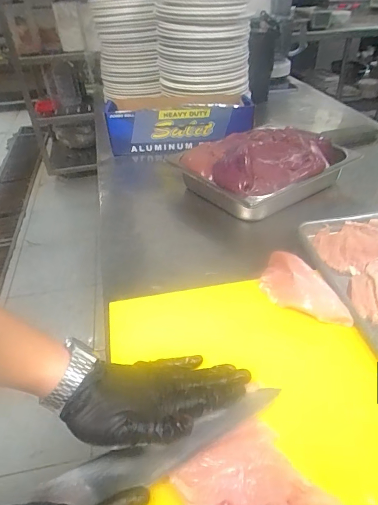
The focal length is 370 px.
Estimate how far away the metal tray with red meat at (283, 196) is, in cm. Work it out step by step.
Edges: (169, 164), (360, 154)
Actual span ≈ 38.9 cm
Span in the image = sqrt((360 - 169)^2 + (164 - 154)^2) = 191 px
Distance from the camera = focal length * actual span / span in the image = 370 * 38.9 / 191 = 75.4 cm
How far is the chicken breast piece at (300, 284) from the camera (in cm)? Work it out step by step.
Edges: (259, 278), (353, 324)
Actual span ≈ 13.9 cm
Span in the image = sqrt((353 - 259)^2 + (324 - 278)^2) = 105 px
Distance from the camera = focal length * actual span / span in the image = 370 * 13.9 / 105 = 49.0 cm
